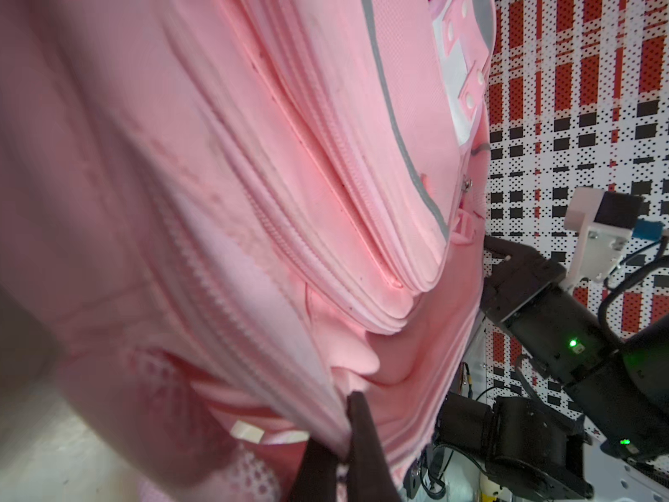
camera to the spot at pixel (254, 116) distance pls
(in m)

0.066m

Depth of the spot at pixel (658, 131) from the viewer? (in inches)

16.2in

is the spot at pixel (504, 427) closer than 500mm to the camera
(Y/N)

Y

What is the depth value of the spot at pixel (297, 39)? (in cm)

7.0cm

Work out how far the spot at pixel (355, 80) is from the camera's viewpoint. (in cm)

8.8cm

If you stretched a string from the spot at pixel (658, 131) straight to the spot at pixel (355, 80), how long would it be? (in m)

0.592m

